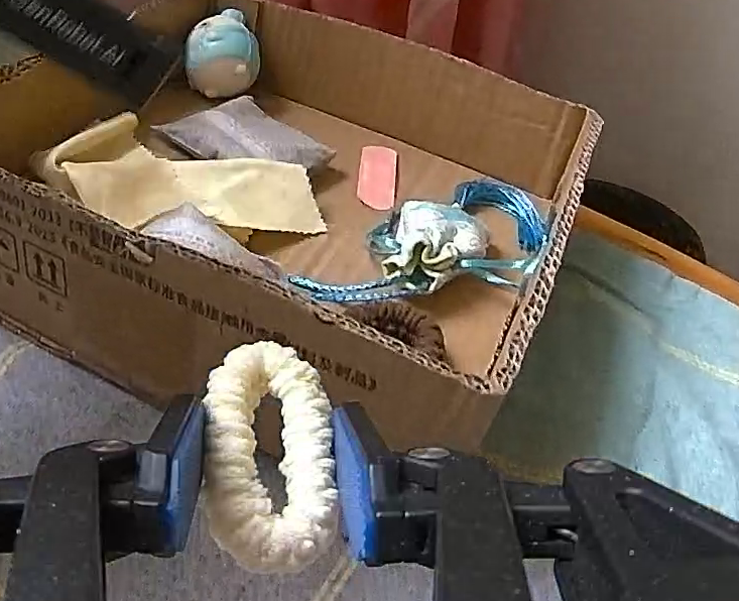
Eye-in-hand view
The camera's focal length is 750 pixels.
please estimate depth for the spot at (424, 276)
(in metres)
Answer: approximately 0.322 m
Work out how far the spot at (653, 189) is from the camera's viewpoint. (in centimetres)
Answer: approximately 115.0 cm
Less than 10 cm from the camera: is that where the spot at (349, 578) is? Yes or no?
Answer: no
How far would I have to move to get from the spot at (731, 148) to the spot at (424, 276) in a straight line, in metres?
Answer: approximately 0.946 m
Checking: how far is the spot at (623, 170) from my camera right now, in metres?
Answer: approximately 1.151 m
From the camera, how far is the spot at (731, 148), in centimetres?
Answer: approximately 106.2 cm
